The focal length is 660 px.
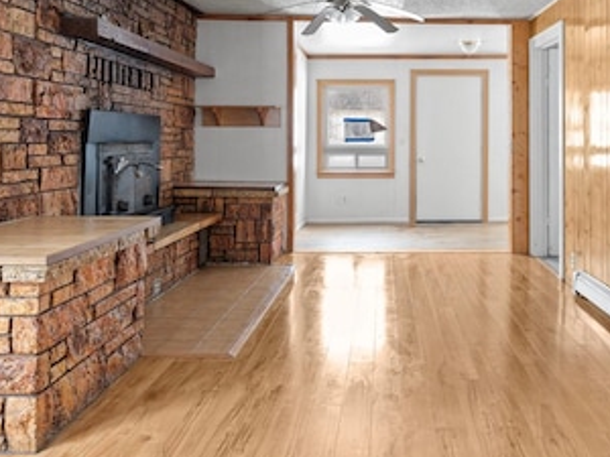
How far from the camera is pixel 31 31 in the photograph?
3.41 metres

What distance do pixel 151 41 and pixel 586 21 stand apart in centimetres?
304

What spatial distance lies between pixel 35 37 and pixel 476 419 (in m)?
2.74

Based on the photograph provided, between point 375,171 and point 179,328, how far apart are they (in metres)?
5.34

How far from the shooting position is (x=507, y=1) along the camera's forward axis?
5048 mm

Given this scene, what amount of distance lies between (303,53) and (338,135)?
1209mm

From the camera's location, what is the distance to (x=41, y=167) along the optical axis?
11.9 ft

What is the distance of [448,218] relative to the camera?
8.73 meters

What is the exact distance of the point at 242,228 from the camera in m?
5.81

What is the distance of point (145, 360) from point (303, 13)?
3756 millimetres

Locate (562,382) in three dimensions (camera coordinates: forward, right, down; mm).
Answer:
(2878, 1141, 683)

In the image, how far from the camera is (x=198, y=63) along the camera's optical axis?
18.3 feet

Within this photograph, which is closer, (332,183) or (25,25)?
(25,25)

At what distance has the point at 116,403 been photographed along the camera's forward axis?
293 centimetres

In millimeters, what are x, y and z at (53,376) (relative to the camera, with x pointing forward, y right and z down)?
(2627, -876, 517)

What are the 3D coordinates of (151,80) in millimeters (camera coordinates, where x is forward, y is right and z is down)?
(5193, -1141, -1143)

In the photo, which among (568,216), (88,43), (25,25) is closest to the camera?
(25,25)

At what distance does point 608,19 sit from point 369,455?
303cm

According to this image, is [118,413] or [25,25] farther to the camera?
[25,25]

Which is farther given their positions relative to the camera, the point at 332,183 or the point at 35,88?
the point at 332,183

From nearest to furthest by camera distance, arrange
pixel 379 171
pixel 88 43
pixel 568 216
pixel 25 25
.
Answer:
pixel 25 25
pixel 88 43
pixel 568 216
pixel 379 171

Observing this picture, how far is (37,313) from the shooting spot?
8.05 feet

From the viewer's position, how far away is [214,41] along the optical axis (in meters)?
6.37
